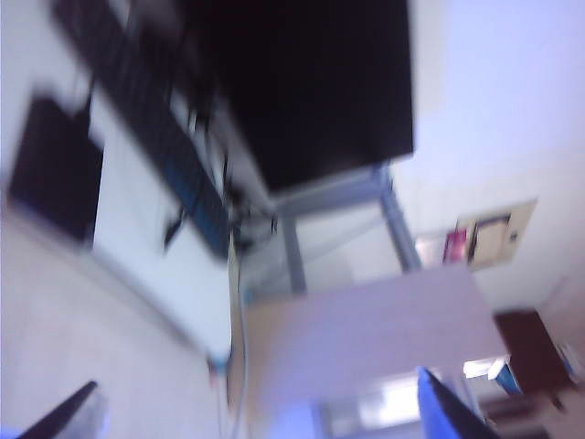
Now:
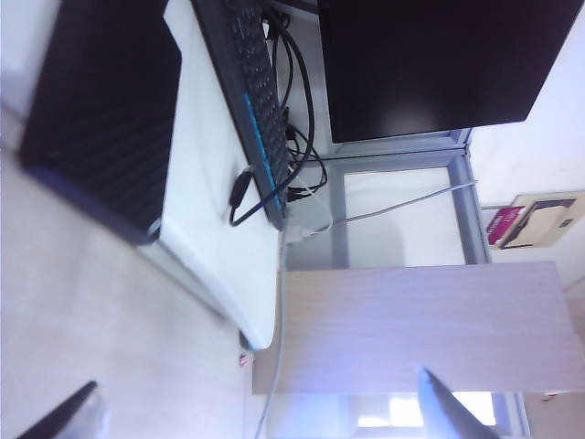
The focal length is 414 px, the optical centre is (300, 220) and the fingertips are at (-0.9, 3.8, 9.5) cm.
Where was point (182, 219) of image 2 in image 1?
[116, 242]
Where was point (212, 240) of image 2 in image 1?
[148, 260]
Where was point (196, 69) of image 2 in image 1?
[123, 152]
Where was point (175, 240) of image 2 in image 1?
[109, 255]
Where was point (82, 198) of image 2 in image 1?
[38, 215]
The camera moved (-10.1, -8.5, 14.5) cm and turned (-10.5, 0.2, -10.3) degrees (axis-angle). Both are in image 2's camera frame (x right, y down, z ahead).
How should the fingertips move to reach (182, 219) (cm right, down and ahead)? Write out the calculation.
In image 1: (116, 242)
Lens distortion: small
Corrected for the turn = (116, 242) rotated by (10.5, -0.2, 10.3) degrees = (117, 132)
Parallax in y = 132 − 219 = -87 px
Pixels from centre = 132 − 220 = -88 px
Depth = (focal length × move down − pixels from centre × move ahead) / parallax = (414 × (-8.5) − (-88) × 14.5) / (-87) = (-3519 − (-1276)) / (-87) = -2243 / (-87) = 25.8 cm
Right of the camera = (x − centre x) × depth / focal length = (182 − 300) × 25.8 / 414 = -7.4 cm
Down from the camera = (y − centre y) × depth / focal length = (219 − 220) × 25.8 / 414 = -0.1 cm
Offset = (right, down, depth) − fingertips = (-7.4, -0.1, 25.8) − (-0.9, 3.8, 9.5) = (-6.5, -3.9, 16.3) cm
If I closed now, would that point be between the fingertips? no
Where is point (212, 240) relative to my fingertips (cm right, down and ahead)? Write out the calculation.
In image 1: (148, 260)
Lens distortion: small
Corrected for the turn = (148, 260) rotated by (10.5, -0.2, 10.3) degrees = (148, 156)
Parallax in y = 156 − 240 = -84 px
Pixels from centre = 156 − 220 = -64 px
Depth = (focal length × move down − pixels from centre × move ahead) / parallax = (414 × (-8.5) − (-64) × 14.5) / (-84) = (-3519 − (-928)) / (-84) = -2591 / (-84) = 30.8 cm
Right of the camera = (x − centre x) × depth / focal length = (212 − 300) × 30.8 / 414 = -6.5 cm
Down from the camera = (y − centre y) × depth / focal length = (240 − 220) × 30.8 / 414 = 1.5 cm
Offset = (right, down, depth) − fingertips = (-6.5, 1.5, 30.8) − (-0.9, 3.8, 9.5) = (-5.6, -2.3, 21.3) cm
If I closed now, would that point be between the fingertips? no
